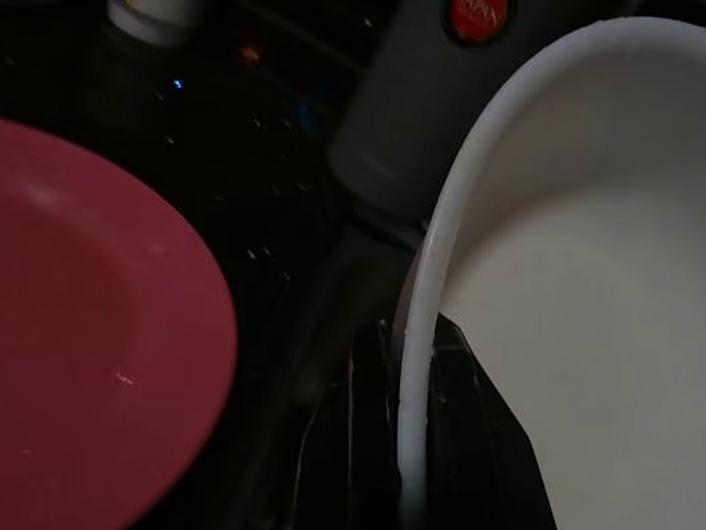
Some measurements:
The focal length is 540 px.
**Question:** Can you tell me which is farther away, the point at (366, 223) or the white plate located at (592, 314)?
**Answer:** The point at (366, 223)

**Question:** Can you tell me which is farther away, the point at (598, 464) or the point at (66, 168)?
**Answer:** The point at (66, 168)

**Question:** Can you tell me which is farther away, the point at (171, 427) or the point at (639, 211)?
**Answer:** The point at (171, 427)

